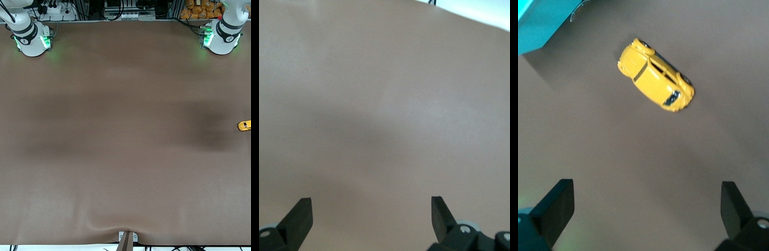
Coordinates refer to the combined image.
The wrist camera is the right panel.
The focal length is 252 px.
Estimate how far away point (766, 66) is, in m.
0.30
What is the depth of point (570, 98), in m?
0.38
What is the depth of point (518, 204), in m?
0.48
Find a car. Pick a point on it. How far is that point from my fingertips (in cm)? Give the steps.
Where the fingertips would meet: pixel (647, 195), depth ≈ 16.4 cm
Car: pixel (656, 74), depth ≈ 30.1 cm
Forward = object depth − fingertip depth = 30.1 − 16.4 = 13.7 cm
Right of the fingertips ≈ 0.2 cm
Down from the fingertips ≈ -9.3 cm
Distance = √(forward² + right² + down²) = √(13.7² + 0.2² + (-9.3)²) = 16.6 cm
